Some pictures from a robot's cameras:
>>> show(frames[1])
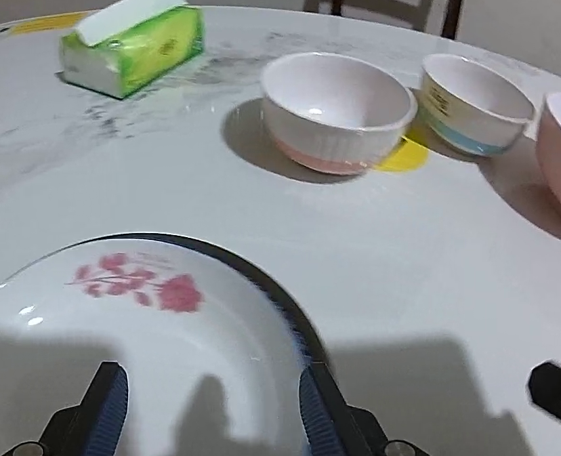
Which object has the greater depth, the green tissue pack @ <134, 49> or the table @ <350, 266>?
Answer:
the green tissue pack
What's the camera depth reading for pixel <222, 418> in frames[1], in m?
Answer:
~0.182 meters
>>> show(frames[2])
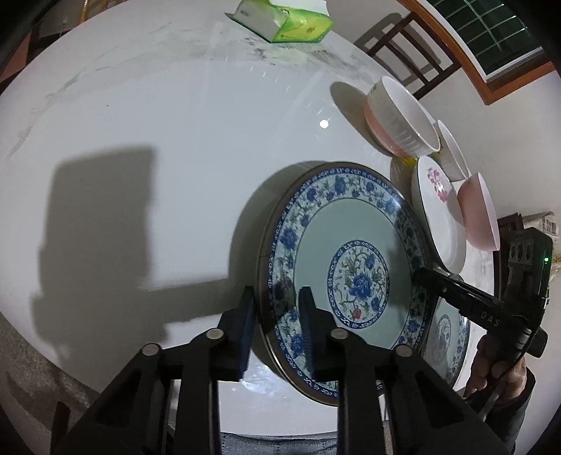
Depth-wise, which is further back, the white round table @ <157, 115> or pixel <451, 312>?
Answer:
pixel <451, 312>
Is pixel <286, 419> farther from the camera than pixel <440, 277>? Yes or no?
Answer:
no
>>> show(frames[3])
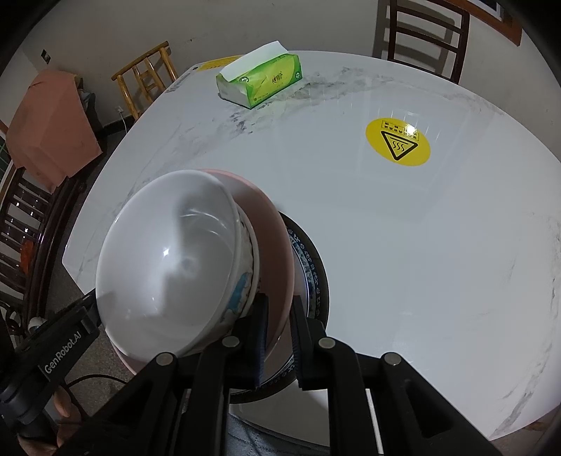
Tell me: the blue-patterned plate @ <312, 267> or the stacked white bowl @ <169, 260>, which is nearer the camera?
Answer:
the stacked white bowl
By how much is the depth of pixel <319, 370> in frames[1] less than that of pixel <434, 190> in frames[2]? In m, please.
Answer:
0.161 meters
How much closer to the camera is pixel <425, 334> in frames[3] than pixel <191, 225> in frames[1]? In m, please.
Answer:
0.113 meters
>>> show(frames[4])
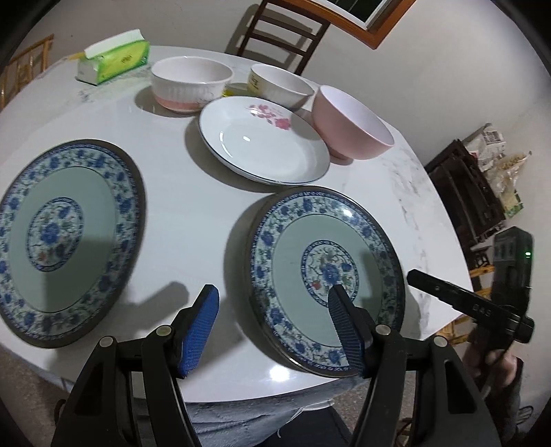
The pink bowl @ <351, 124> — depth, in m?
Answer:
~0.237 meters
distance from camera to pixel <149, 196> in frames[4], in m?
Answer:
~0.170 meters
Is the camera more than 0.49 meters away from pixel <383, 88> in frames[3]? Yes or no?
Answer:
no
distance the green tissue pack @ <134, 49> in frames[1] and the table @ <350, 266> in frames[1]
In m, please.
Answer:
~0.282 meters
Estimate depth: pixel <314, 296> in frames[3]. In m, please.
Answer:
~0.174 meters
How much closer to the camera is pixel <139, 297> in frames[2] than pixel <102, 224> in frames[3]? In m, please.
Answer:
0.203 meters
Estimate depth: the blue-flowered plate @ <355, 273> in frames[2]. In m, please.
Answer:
~0.163 meters
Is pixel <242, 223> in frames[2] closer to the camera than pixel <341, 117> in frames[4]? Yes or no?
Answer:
yes
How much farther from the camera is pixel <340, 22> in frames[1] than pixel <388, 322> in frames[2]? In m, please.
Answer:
0.396 meters
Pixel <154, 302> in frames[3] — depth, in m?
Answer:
~0.138 meters
